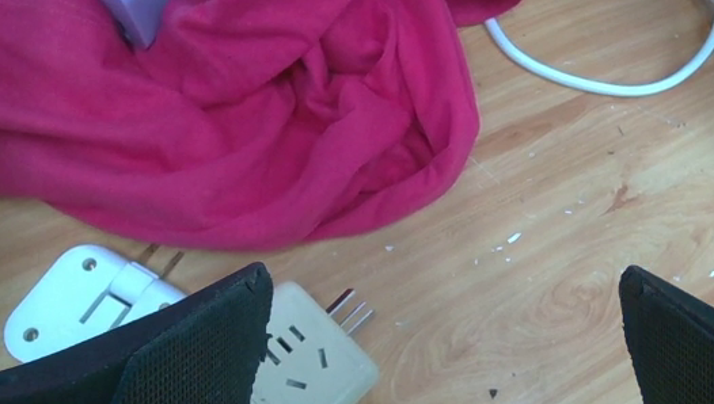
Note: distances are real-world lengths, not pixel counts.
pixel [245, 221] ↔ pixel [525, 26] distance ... 224 millimetres
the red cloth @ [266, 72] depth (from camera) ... 296 millimetres
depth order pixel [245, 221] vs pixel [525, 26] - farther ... pixel [525, 26]
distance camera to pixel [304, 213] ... 279 millimetres
